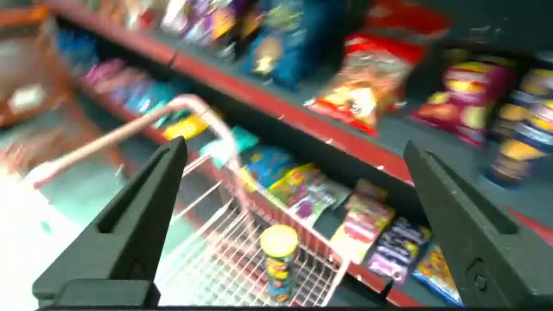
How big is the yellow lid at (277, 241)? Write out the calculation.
Real size: about 7.4 cm
Edges: (260, 241), (298, 241)
Apparent size = 298 - 260 = 38 px
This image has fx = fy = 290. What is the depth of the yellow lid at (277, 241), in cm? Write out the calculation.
Distance from the camera = focal length * real size / apparent size = 290 * 7.4 / 38 = 56.5 cm
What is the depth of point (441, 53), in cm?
72.5
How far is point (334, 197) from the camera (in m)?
1.016
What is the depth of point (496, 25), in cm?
65.3
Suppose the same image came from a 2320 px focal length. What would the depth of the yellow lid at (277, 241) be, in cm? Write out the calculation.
Distance from the camera = focal length * real size / apparent size = 2320 * 7.4 / 38 = 451.8 cm
